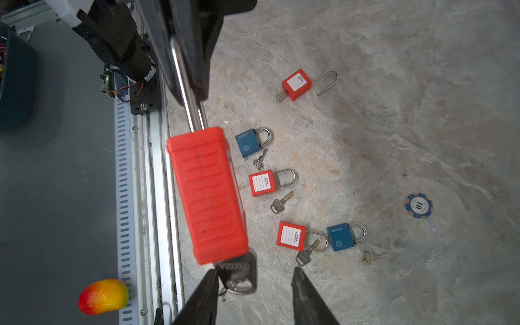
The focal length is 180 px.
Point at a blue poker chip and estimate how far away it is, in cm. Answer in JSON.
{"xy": [419, 205], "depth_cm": 30.9}
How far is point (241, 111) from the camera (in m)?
0.392
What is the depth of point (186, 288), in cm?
34.4
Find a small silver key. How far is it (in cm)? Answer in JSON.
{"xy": [259, 161], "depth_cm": 36.5}
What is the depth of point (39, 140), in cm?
45.1
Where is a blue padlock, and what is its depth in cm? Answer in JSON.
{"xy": [246, 139], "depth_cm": 36.2}
